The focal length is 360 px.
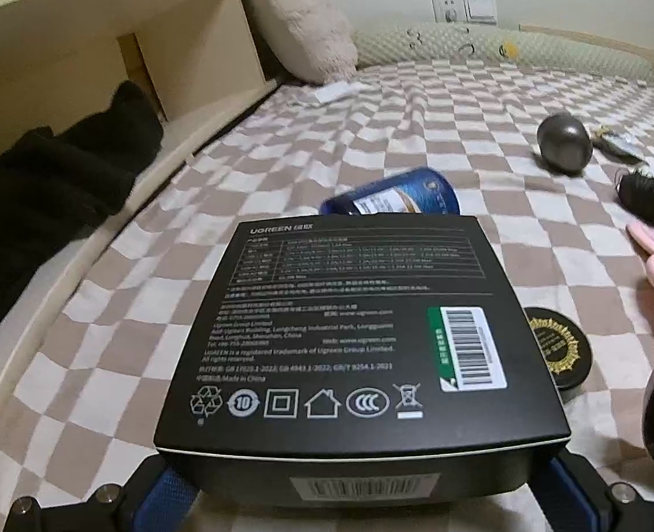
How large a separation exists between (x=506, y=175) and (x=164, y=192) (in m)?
0.334

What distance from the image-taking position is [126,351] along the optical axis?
7.19 inches

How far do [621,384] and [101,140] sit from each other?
18.85 inches

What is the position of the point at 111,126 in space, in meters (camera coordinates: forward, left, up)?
(0.321, 0.241, 0.162)

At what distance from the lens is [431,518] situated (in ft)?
0.317

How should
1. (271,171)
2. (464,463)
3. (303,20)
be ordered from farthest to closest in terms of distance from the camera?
(303,20) > (271,171) > (464,463)

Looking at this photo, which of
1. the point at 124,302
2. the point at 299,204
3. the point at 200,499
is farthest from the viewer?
the point at 299,204

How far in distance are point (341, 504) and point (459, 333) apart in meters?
0.058

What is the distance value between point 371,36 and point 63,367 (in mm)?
885

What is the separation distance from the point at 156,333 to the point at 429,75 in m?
0.682

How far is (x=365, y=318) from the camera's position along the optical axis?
94 mm

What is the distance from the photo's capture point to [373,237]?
0.124m

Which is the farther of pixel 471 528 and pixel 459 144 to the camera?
pixel 459 144

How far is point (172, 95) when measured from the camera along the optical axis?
671 millimetres

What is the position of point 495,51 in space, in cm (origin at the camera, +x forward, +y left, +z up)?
(68.4, -38.7, 54.6)

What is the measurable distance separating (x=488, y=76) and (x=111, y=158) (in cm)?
69.1

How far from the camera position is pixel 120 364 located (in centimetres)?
17.5

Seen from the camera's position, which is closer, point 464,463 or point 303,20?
point 464,463

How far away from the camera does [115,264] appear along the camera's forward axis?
0.851 ft

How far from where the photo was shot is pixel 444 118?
411 mm

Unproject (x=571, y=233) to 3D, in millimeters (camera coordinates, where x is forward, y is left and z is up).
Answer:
(214, -175, 30)

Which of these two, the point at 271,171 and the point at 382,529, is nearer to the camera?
the point at 382,529

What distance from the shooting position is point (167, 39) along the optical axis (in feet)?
1.916
